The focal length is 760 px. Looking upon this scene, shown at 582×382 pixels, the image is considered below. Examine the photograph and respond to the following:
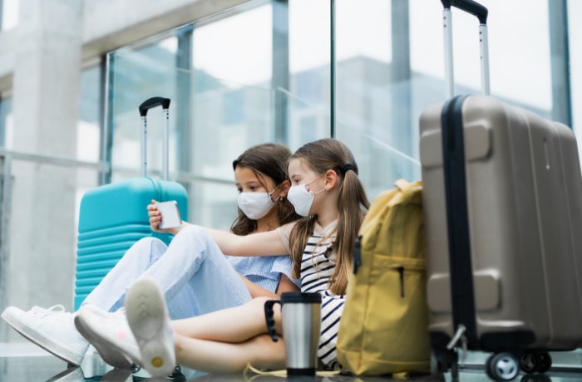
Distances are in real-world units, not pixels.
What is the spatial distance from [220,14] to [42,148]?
317cm

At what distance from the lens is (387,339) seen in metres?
1.69

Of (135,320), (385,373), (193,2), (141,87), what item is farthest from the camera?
(193,2)

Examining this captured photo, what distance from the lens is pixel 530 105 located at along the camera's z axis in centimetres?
244

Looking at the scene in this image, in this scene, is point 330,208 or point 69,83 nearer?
point 330,208

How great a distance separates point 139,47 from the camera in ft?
15.5

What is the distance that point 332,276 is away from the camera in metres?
2.04

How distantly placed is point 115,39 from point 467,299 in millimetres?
4989

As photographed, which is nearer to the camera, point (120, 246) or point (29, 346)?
point (120, 246)

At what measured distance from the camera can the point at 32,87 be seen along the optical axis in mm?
6062

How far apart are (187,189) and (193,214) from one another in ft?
0.62

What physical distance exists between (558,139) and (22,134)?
5.07m

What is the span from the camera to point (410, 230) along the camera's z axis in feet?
5.74

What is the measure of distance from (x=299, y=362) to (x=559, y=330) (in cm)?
57

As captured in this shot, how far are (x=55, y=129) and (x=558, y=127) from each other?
4.91 metres

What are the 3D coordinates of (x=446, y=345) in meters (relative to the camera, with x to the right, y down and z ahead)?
(0.33, 0.33, 1.61)

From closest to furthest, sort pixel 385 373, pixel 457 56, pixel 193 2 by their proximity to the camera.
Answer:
pixel 385 373 < pixel 457 56 < pixel 193 2

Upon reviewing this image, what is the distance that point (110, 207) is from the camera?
2.95 meters

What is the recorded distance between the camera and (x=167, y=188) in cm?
284

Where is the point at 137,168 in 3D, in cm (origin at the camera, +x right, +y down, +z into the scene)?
(-84, -12, 416)

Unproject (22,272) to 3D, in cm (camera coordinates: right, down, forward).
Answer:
(-192, 59, 548)

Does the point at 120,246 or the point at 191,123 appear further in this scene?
the point at 191,123

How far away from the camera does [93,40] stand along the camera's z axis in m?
6.14
